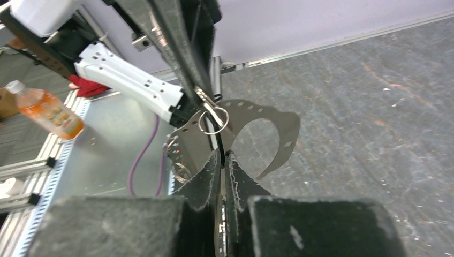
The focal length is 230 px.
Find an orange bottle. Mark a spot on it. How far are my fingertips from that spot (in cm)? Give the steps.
Where the fingertips would meet: pixel (223, 155), depth: about 15.0 cm
Orange bottle: pixel (38, 104), depth: about 59.2 cm
Forward = object depth - fingertip depth = 59.2 - 15.0 = 44.2 cm
Right of the fingertips: about -48.2 cm
Down from the fingertips: about -8.2 cm
Total distance = sqrt(forward^2 + right^2 + down^2) = sqrt(44.2^2 + (-48.2)^2 + (-8.2)^2) = 65.9 cm
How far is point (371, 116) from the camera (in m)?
0.485
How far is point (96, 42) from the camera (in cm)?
42.9
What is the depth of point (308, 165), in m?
0.463
